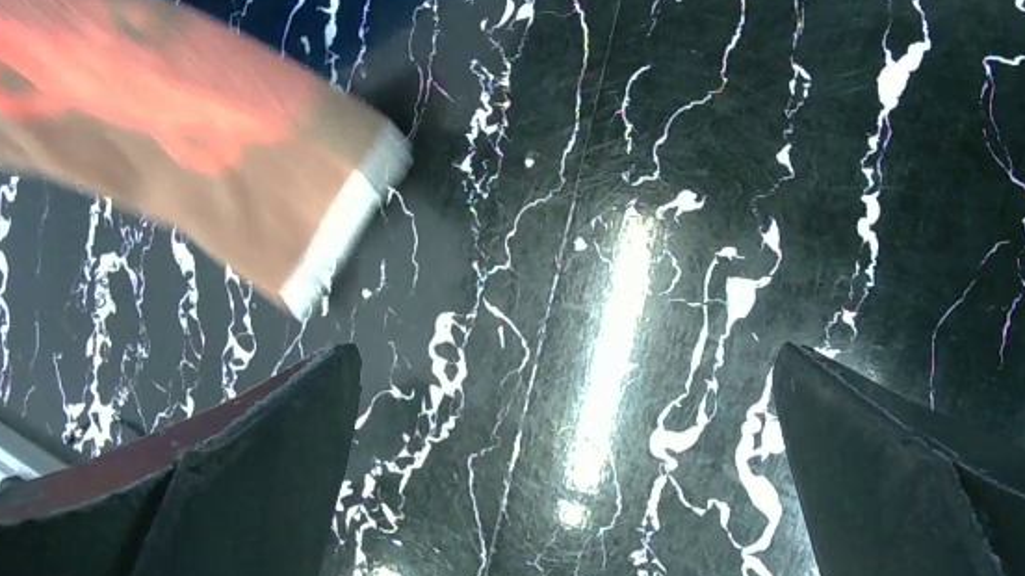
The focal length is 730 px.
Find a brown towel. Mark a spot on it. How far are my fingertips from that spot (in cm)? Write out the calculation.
Where the fingertips would meet: pixel (565, 361), depth ≈ 14.9 cm
Brown towel: pixel (114, 91), depth ≈ 30.0 cm
Forward = object depth − fingertip depth = 30.0 − 14.9 = 15.1 cm
Right of the fingertips ≈ -19.0 cm
Down from the fingertips ≈ -9.2 cm
Straight-line distance = √(forward² + right² + down²) = √(15.1² + (-19.0)² + (-9.2)²) = 26.0 cm
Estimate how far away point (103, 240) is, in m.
0.515
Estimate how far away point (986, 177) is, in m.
0.275
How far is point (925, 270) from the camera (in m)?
0.285
